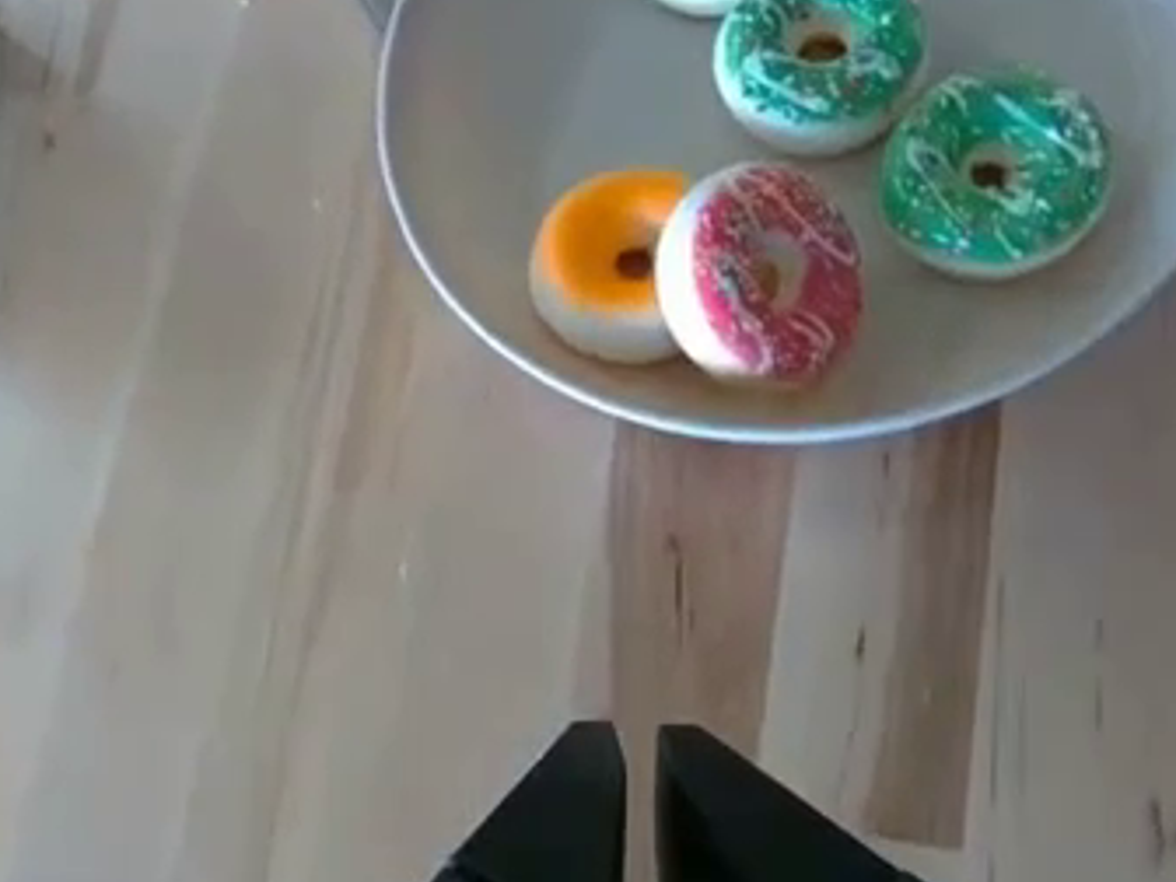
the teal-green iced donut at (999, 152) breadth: 4.7 cm
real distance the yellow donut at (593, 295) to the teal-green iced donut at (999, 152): 9.5 cm
